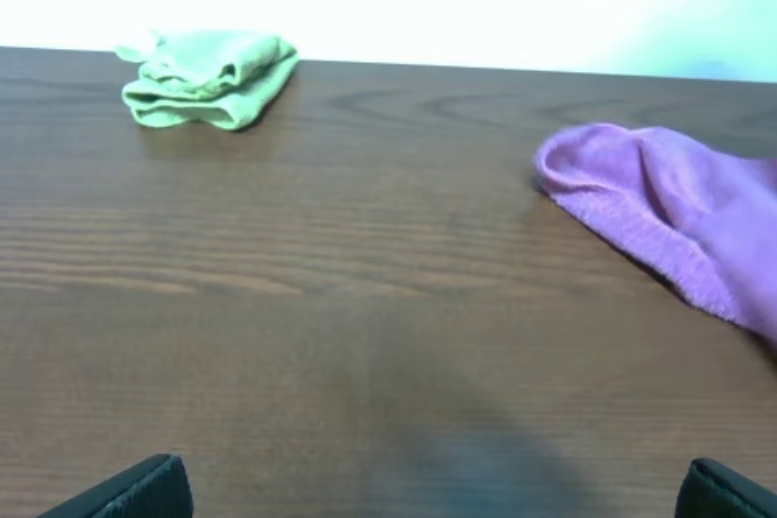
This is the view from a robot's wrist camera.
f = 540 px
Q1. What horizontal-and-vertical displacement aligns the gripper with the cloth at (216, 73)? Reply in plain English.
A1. Lining the jaws up with the cloth at (216, 73) requires a translation of 173 mm left and 46 mm up.

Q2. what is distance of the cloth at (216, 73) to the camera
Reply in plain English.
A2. The estimated depth of the cloth at (216, 73) from the camera is 429 mm.

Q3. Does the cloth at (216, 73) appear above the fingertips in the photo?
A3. Yes.

